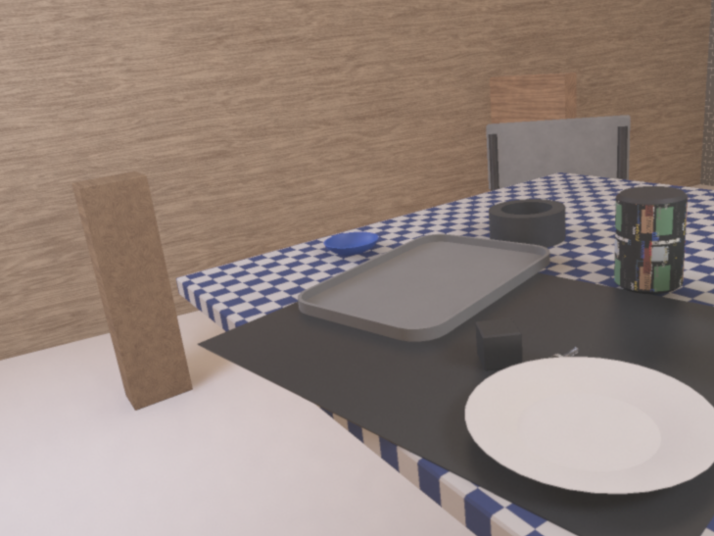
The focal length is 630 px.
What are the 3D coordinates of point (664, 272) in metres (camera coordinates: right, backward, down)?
(0.342, -0.700, 0.005)

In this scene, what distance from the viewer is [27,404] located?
2372 millimetres

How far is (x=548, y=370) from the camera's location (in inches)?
21.71

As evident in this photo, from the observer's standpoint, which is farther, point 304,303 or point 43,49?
point 43,49

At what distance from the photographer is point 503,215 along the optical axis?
924mm

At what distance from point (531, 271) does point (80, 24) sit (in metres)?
2.46

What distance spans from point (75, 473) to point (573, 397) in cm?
180.4

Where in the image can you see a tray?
[424, 285]

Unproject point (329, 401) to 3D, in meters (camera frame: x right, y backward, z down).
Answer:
(-0.025, -0.571, 0.120)

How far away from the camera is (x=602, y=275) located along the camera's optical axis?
786mm

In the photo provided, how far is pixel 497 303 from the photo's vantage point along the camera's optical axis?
738mm

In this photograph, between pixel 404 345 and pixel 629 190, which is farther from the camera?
pixel 629 190

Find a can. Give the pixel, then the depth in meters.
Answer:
[650, 239], 0.690 meters

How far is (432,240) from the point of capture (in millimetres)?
982

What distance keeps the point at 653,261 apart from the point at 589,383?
234 mm

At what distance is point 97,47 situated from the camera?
2631mm

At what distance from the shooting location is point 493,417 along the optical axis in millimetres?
497

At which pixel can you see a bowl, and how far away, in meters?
[351, 241], 1.025 meters

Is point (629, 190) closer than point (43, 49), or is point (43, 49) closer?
point (629, 190)

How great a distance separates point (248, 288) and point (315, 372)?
295mm
